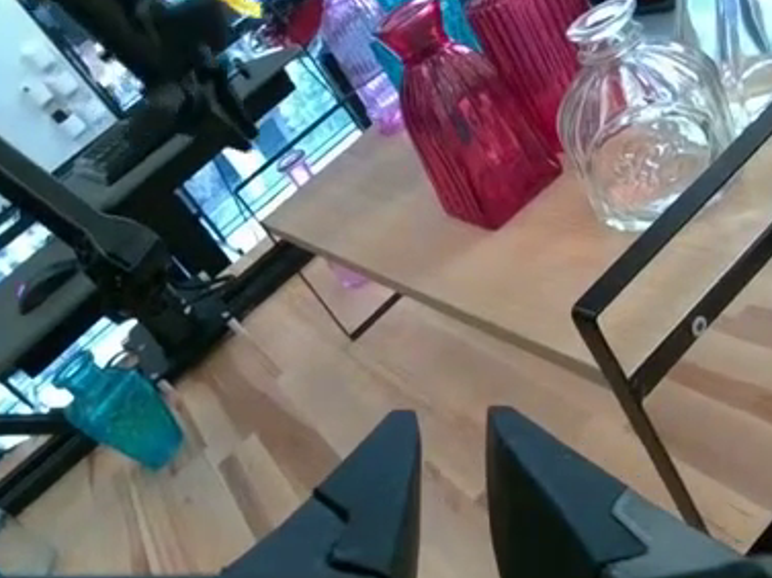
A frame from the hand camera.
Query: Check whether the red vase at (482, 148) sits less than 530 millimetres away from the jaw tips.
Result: Yes
